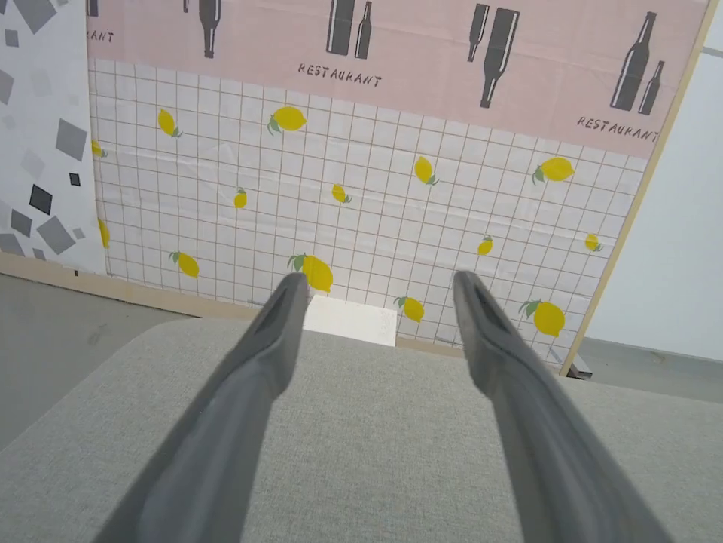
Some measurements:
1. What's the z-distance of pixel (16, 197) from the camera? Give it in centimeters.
96.2 cm.
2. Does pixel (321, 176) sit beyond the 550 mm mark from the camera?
Yes.
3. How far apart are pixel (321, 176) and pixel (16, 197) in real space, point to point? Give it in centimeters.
84.7 cm.
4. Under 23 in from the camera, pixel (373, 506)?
Yes.
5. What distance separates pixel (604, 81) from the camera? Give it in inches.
28.4 in.
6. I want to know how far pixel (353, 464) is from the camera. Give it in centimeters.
28.3 cm.
